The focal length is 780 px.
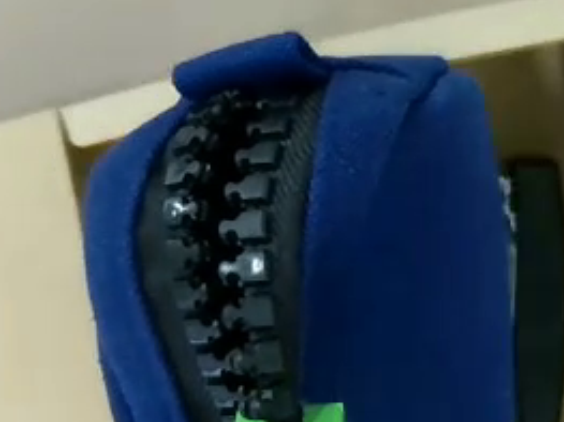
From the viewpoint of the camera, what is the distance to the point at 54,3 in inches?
13.92

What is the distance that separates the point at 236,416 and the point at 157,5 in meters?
0.248

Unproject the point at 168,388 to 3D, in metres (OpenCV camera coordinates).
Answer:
(-0.021, 0.032, 0.139)

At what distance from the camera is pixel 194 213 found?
5.29 inches

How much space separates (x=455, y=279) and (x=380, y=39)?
0.105 meters

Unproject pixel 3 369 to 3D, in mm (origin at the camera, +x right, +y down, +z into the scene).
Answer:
(-110, 62, 290)

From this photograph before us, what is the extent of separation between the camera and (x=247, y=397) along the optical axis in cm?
12.9

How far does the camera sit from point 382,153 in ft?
0.465

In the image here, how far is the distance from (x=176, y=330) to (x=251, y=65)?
5.3cm

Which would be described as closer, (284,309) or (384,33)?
(284,309)

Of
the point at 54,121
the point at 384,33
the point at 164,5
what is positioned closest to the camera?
the point at 384,33

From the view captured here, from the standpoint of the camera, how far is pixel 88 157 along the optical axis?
27.3 centimetres

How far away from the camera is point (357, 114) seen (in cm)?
14.3

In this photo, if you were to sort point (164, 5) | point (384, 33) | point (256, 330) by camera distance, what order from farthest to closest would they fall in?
1. point (164, 5)
2. point (384, 33)
3. point (256, 330)

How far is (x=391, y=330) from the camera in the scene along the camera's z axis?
0.146 m

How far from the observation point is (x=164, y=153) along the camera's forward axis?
149 mm

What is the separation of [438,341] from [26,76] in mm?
276

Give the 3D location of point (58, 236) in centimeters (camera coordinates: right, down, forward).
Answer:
(-8.0, 0.9, 27.3)

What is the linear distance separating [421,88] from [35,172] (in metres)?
0.170

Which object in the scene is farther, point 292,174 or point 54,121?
point 54,121

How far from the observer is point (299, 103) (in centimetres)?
14.6
